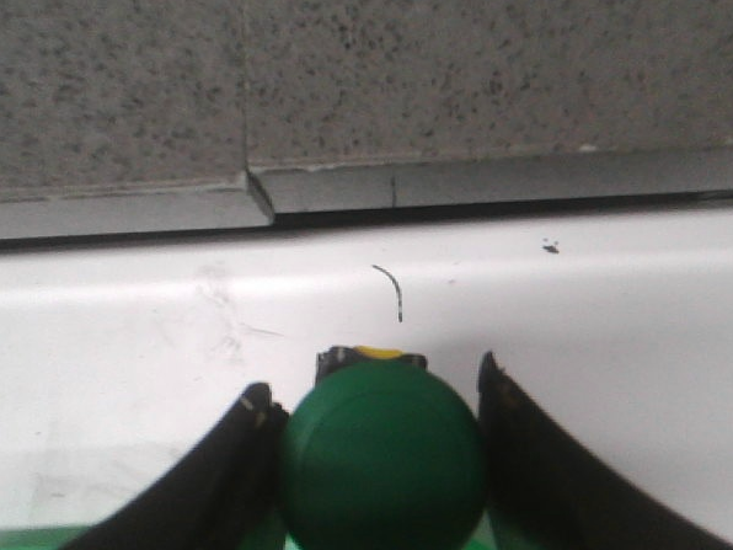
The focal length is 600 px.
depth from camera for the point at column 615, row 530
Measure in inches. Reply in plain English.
2.5in from the camera.
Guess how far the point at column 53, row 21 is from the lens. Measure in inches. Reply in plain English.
The point at column 53, row 21 sits about 7.0in away.
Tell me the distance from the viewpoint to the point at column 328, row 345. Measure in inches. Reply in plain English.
Around 10.0in.
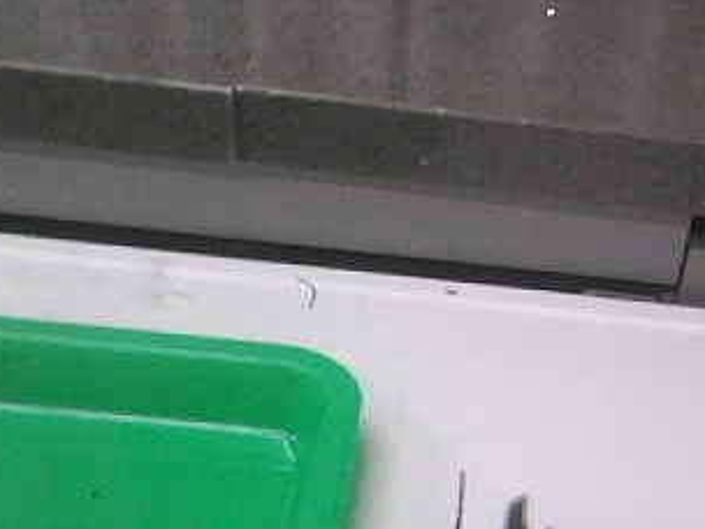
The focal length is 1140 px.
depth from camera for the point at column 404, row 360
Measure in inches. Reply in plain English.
20.4in from the camera.
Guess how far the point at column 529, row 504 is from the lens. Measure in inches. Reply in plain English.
The point at column 529, row 504 sits about 17.3in away.
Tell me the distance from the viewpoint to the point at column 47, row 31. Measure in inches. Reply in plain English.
Around 23.0in.
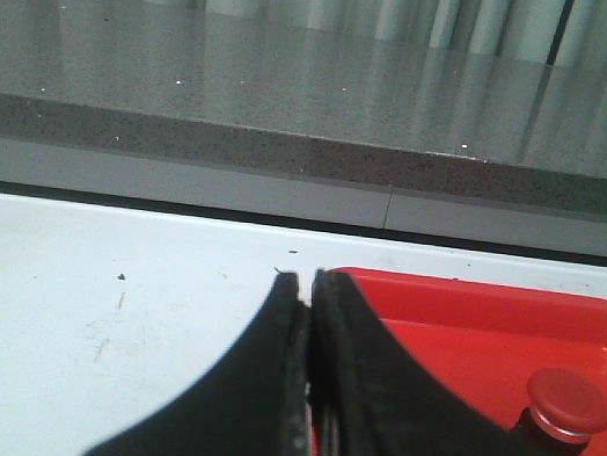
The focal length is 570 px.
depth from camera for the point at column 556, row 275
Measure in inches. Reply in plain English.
21.5in from the camera.
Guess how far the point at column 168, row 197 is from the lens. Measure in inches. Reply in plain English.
The point at column 168, row 197 sits about 21.8in away.
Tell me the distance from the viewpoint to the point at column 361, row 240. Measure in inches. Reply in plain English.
Around 21.9in.
